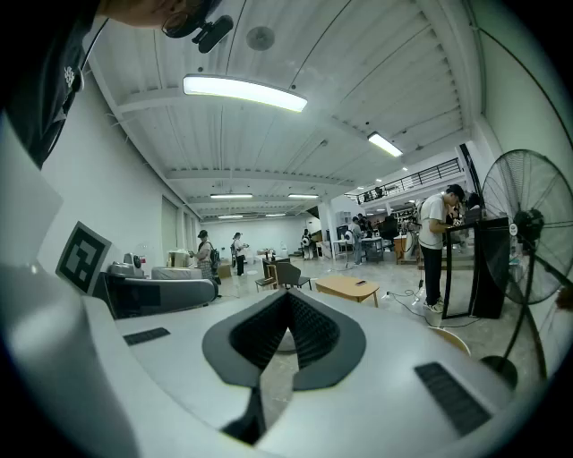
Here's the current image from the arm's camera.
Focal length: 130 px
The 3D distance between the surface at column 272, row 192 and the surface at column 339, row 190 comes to 2.69 m.
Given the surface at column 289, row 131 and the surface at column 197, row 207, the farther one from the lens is the surface at column 197, row 207.
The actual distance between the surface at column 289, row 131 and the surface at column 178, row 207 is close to 4.36 m.
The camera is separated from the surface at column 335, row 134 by 2.23 m.
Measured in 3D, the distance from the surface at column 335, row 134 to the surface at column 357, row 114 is 0.57 m.
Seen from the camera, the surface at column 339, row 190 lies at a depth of 5.20 m.
